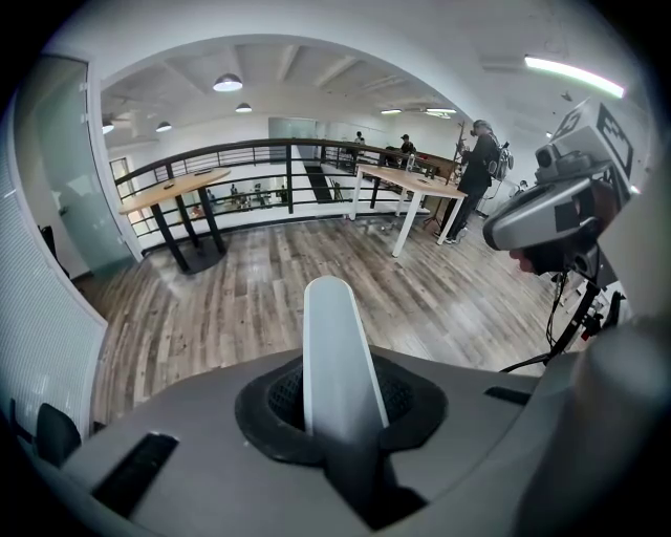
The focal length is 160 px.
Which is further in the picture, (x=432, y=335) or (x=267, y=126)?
(x=267, y=126)

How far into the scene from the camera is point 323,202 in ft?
7.971

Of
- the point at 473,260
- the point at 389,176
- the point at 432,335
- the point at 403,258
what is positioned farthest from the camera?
the point at 473,260

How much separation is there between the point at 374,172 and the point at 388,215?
104.4 cm

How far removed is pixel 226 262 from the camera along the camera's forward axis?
4.256ft

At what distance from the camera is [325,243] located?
165.3 cm

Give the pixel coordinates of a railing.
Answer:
(263,152)

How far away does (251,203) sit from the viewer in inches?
81.43

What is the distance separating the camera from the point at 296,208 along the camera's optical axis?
2.085 meters

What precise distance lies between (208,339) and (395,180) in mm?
1915

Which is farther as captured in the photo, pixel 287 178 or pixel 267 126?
pixel 267 126

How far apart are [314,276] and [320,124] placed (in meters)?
7.239

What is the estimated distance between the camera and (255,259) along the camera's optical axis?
1.364 metres

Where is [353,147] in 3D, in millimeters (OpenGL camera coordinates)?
(222, 1532, -1716)

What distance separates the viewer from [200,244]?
4.686 feet

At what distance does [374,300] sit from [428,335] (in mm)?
461

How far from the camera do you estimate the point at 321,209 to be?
2.157 meters

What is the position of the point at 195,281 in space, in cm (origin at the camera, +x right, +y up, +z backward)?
(-120.1, -11.5, -108.9)
